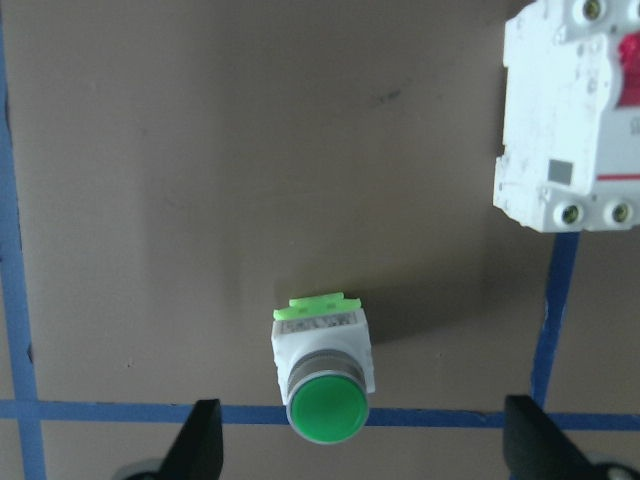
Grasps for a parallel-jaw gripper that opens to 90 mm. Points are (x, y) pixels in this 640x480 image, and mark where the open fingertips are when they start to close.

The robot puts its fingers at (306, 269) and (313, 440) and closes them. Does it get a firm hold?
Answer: Yes

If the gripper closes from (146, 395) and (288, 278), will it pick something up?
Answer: No

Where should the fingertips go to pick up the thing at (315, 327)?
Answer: [[288, 273], [360, 435]]

